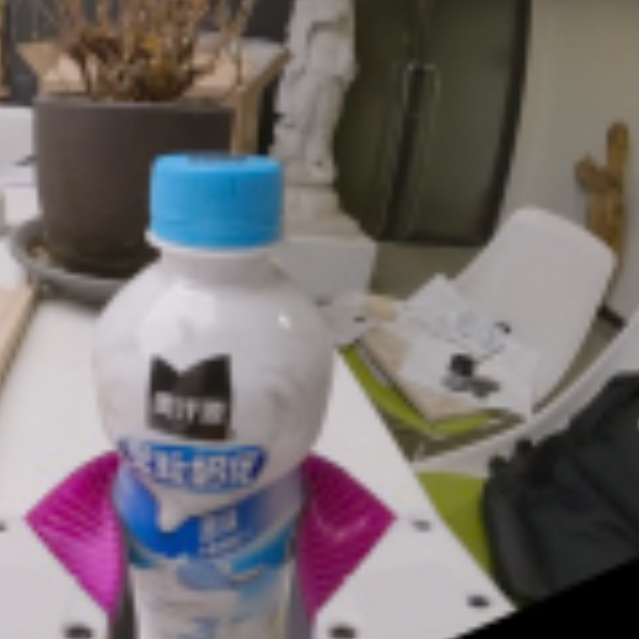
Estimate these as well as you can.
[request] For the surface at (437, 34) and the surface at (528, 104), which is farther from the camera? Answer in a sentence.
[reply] Ranking the surface at (437, 34) and the surface at (528, 104) by depth, the farther comes out as the surface at (528, 104).
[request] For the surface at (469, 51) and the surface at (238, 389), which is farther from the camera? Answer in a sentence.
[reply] Ranking the surface at (469, 51) and the surface at (238, 389) by depth, the farther comes out as the surface at (469, 51).
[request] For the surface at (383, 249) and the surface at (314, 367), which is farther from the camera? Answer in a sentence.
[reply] Ranking the surface at (383, 249) and the surface at (314, 367) by depth, the farther comes out as the surface at (383, 249).
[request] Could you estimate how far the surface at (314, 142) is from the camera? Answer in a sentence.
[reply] From the lens, the surface at (314, 142) is about 216cm away.
